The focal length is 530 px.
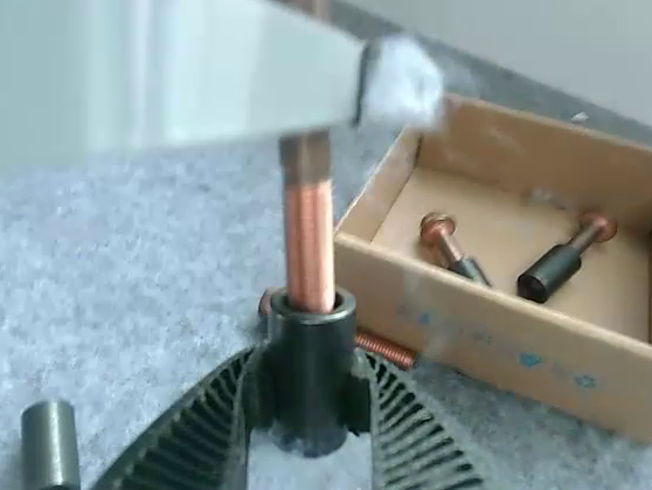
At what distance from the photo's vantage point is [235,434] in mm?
94

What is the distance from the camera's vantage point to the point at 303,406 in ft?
0.35

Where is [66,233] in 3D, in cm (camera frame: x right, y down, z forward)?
(-13.8, -0.6, 28.6)

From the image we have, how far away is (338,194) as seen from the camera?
0.32 meters

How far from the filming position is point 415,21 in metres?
0.51

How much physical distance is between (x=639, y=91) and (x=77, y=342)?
0.42m

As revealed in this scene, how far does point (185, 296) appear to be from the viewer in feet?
0.85

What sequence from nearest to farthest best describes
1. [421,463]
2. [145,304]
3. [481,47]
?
[421,463] < [145,304] < [481,47]

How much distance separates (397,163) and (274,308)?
0.21 meters

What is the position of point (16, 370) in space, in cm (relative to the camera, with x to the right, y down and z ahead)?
(-13.0, 5.3, 22.5)

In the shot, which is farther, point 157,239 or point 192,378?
point 157,239

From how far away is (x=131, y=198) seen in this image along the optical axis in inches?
12.19

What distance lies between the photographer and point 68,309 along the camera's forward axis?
0.25 metres

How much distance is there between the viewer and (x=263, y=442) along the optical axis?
0.680 ft

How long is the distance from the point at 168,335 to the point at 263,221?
0.292 ft

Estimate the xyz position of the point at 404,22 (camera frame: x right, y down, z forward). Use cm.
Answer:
(7.7, -21.7, 52.0)

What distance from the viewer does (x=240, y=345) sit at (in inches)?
9.45

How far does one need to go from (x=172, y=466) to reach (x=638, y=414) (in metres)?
0.20

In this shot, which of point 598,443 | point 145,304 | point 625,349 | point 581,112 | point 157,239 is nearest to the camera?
point 625,349

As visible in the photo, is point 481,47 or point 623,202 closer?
point 623,202

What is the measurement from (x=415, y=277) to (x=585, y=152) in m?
0.16

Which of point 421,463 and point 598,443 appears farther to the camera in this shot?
point 598,443
